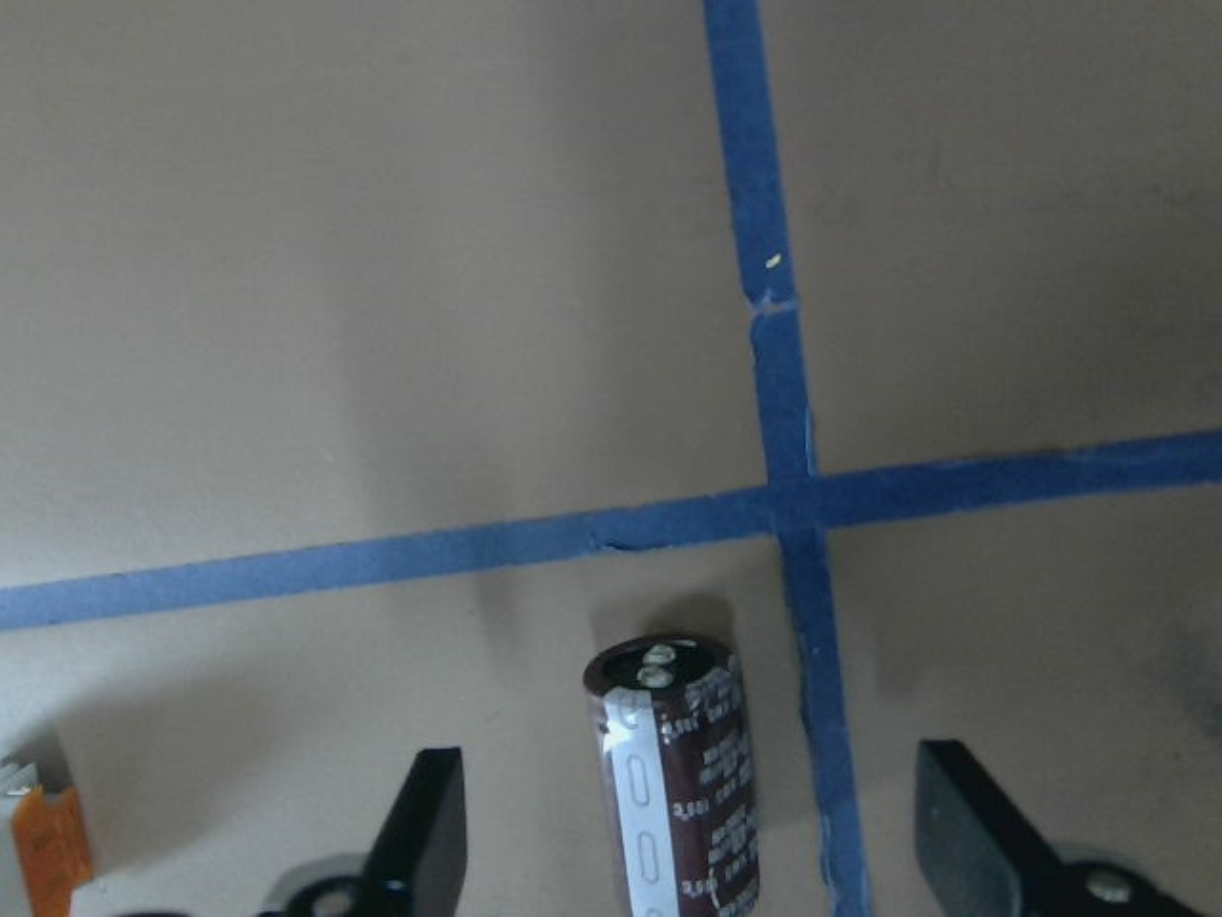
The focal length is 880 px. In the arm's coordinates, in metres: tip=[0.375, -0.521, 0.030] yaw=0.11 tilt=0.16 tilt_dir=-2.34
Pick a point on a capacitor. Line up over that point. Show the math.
Capacitor: pixel (669, 711)
Spot straight below the gripper: (684, 777)
Error right in the image ≈ -0.003 m
Error up in the image ≈ 0.013 m
Image right, in the arm's axes = (cos(yaw), sin(yaw)) = (cos(0.11), sin(0.11)) = (0.994, 0.110)
Image up, in the arm's axes = (-sin(yaw), cos(yaw)) = (-0.110, 0.994)
Move = error right · image right + error up · image up = -0.003 · (0.994, 0.110) + 0.013 · (-0.110, 0.994) = (-0.004, 0.013) m
Target = tip + move = (0.375, -0.521) + (-0.004, 0.013) = (0.371, -0.508) m
Length of the move = √((-0.004)² + 0.013²) = 0.014 m
Lined up to begin with (within 0.02 m)? 0.014 < 0.02, so yes
